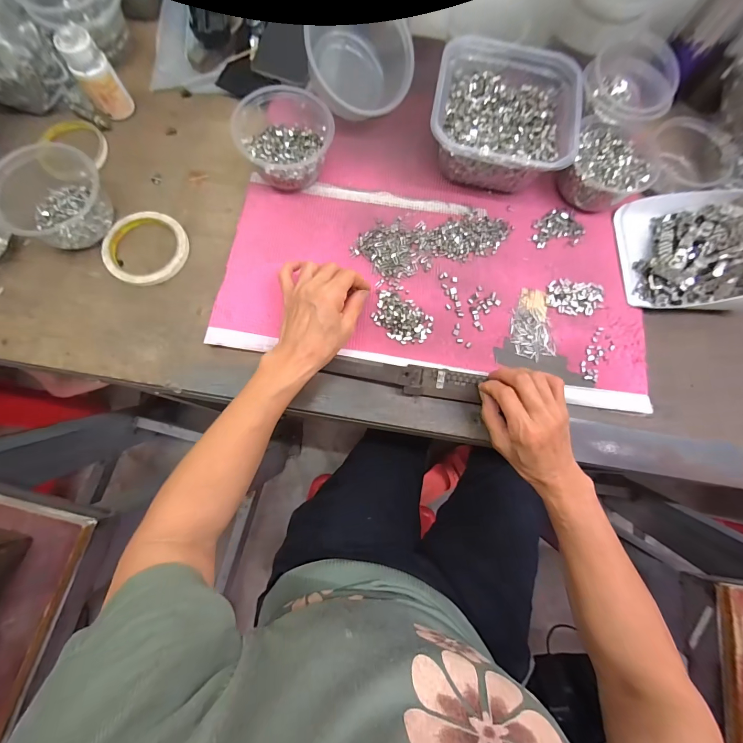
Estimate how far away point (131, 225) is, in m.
0.416
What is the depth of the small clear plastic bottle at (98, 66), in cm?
43.5
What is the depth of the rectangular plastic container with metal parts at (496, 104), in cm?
43.8
